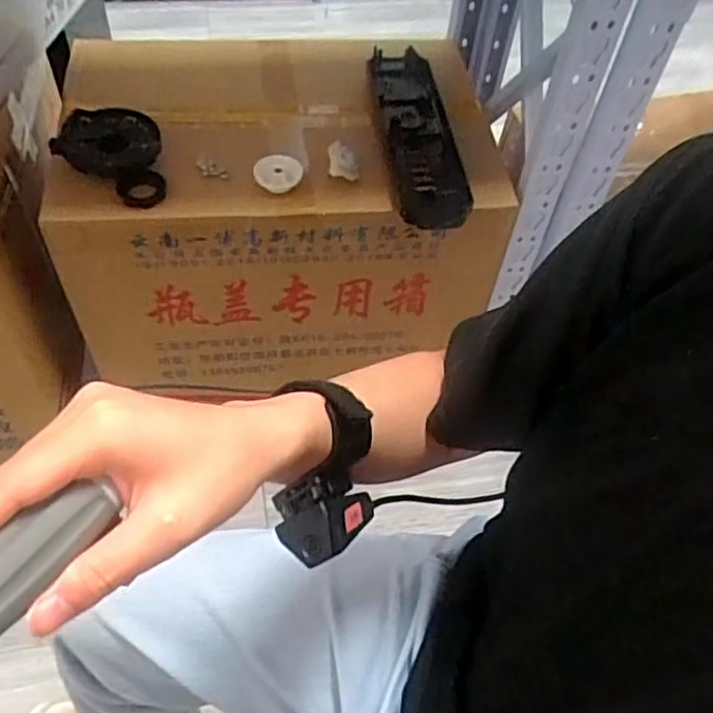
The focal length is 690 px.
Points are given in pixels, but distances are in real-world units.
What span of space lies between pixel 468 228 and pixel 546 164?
0.408 ft

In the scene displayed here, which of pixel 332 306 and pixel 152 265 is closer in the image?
pixel 152 265

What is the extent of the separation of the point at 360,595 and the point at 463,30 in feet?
2.763

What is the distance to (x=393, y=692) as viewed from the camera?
0.546 metres

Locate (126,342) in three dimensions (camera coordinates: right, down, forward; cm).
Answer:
(-34.1, -2.1, 103.0)

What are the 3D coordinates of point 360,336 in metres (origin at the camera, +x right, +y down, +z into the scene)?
(0.005, -0.031, 1.054)

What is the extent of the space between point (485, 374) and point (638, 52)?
501mm

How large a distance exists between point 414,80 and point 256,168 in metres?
0.325

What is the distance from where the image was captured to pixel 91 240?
854mm

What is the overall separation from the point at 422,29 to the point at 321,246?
5.225 feet

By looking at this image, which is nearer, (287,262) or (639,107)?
(639,107)

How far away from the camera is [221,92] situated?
3.161 feet

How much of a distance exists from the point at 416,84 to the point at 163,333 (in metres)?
0.516

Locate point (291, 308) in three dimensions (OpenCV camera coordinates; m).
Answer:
(-0.091, -0.068, 0.981)

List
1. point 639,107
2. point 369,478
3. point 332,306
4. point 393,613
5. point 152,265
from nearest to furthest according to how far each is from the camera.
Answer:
point 369,478, point 393,613, point 639,107, point 152,265, point 332,306

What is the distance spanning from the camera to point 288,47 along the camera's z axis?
3.409 ft

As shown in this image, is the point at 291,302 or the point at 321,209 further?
the point at 291,302

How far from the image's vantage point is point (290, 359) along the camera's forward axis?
107.5cm

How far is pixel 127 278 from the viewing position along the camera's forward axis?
0.918 metres

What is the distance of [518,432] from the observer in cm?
43.5

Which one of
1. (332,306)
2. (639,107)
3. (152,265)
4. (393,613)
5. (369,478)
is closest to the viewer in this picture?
(369,478)

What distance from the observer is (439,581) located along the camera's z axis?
572mm

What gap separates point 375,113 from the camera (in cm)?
93.9
